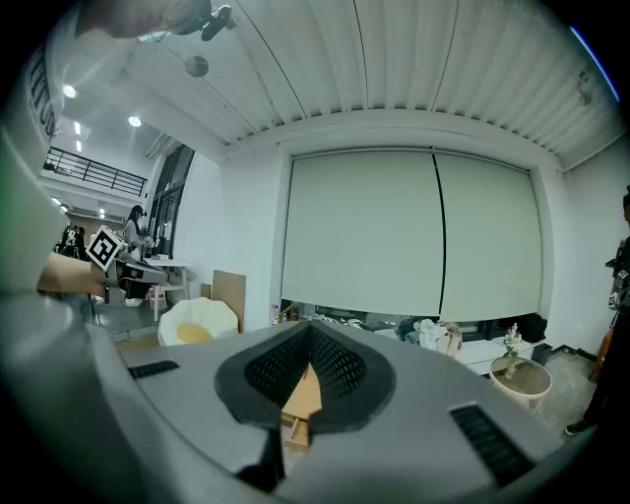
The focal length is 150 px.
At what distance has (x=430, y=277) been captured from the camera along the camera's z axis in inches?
49.81

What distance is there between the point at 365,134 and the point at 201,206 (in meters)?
2.676

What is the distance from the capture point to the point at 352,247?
1536 mm

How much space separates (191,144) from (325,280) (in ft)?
8.341

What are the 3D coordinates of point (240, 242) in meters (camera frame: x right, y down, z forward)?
(-0.892, -0.108, 1.772)

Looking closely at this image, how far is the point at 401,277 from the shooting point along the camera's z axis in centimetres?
136.1

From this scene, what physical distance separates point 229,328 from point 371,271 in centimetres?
169.2

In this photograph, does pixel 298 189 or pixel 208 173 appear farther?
pixel 208 173

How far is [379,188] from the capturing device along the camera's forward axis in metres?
1.488

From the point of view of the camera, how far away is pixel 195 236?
216.0 centimetres

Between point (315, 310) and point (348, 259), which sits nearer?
point (348, 259)

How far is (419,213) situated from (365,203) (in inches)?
23.03

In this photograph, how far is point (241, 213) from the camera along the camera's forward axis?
181.0cm

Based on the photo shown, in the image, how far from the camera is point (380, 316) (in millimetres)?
1741

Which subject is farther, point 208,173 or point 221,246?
point 208,173

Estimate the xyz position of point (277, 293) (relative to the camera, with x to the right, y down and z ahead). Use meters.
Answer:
(-0.411, 0.501, 1.704)

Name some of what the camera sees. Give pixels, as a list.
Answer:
- table [301,394]

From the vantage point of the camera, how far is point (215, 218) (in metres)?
1.998
